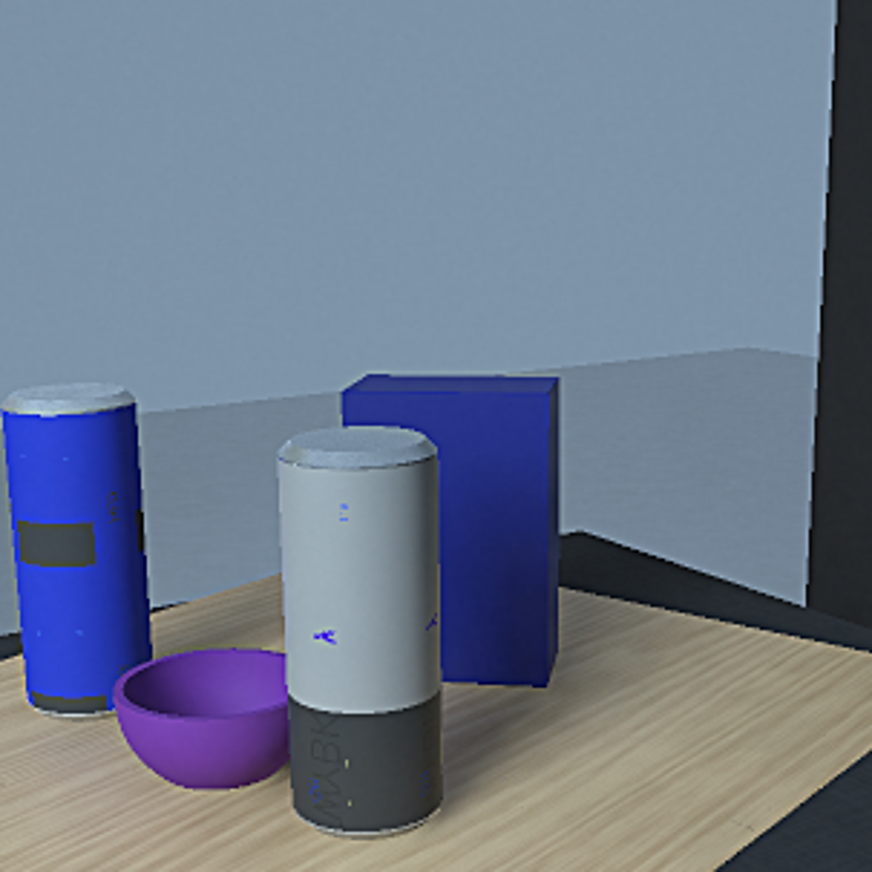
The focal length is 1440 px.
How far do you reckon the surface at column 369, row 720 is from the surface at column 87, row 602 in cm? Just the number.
16.2
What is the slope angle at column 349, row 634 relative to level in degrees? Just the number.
90
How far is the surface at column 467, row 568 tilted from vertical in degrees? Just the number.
0
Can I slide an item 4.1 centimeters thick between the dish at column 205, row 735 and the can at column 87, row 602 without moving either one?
No
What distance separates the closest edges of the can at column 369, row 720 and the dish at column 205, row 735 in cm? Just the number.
0.7
